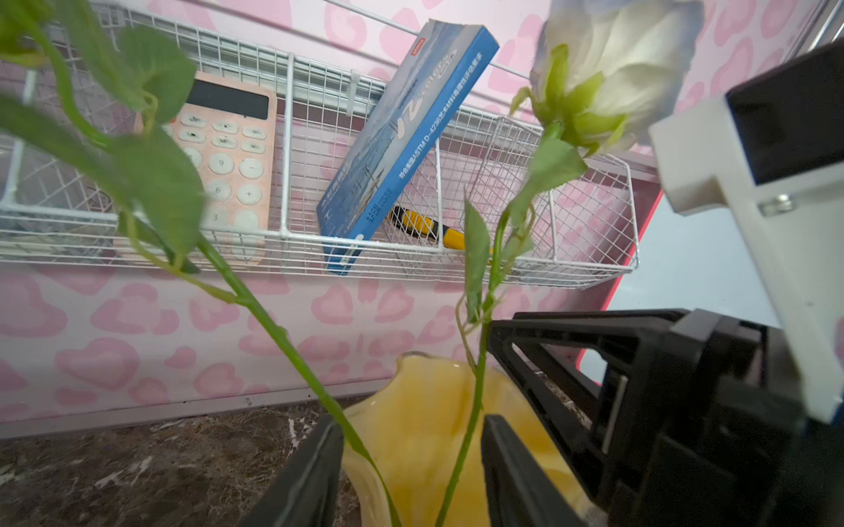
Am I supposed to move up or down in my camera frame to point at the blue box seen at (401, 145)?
up
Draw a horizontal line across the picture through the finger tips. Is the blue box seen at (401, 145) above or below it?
above
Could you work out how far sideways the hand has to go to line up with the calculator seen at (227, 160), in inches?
left: 5.2
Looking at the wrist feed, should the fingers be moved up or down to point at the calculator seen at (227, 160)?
up
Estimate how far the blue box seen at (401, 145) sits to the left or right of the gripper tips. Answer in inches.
left: 0.3
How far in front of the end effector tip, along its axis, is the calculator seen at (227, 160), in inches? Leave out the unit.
6.2
